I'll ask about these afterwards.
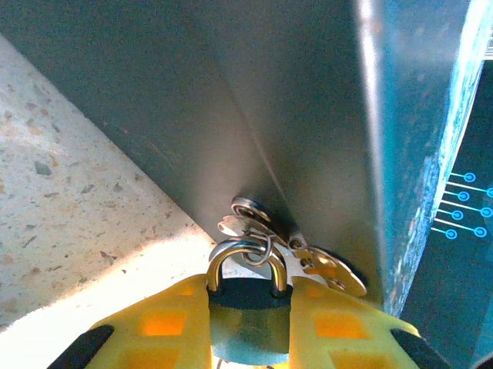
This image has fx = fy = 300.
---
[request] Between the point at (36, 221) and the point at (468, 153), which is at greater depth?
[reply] The point at (468, 153).
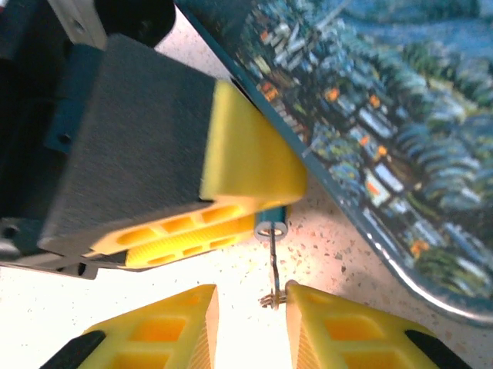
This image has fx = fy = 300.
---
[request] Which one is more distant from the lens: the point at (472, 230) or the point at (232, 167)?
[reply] The point at (232, 167).
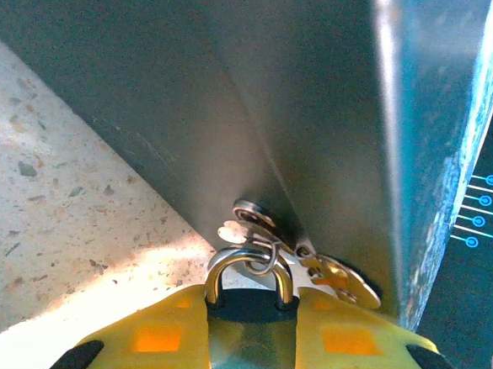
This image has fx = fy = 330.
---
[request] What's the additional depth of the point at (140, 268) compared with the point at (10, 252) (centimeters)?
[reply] Approx. 3.2 centimetres.
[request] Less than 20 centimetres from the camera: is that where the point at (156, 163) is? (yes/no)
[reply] Yes.
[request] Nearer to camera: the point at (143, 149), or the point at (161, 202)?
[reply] The point at (143, 149).
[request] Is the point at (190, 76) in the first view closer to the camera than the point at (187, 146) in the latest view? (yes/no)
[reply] Yes.
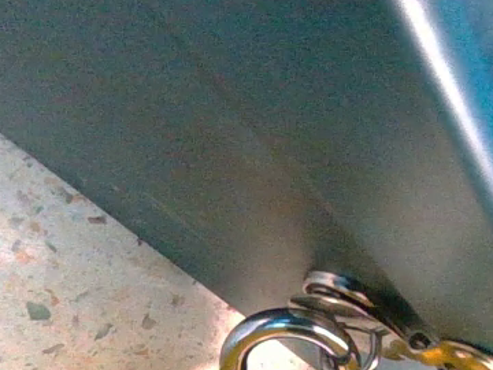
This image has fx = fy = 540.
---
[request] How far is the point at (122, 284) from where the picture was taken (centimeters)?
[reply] Approx. 9.8 centimetres.
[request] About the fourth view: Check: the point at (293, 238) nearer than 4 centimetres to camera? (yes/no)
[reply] No.
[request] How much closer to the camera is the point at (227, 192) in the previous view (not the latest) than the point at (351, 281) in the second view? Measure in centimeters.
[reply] 4.5 centimetres.
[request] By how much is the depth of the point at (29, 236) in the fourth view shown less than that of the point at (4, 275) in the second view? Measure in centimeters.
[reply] 21.9 centimetres.
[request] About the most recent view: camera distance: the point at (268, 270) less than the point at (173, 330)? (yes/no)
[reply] Yes.
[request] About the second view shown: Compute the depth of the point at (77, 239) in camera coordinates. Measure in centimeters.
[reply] Approx. 6.9 centimetres.
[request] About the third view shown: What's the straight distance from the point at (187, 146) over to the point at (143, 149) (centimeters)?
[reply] Approx. 1.7 centimetres.
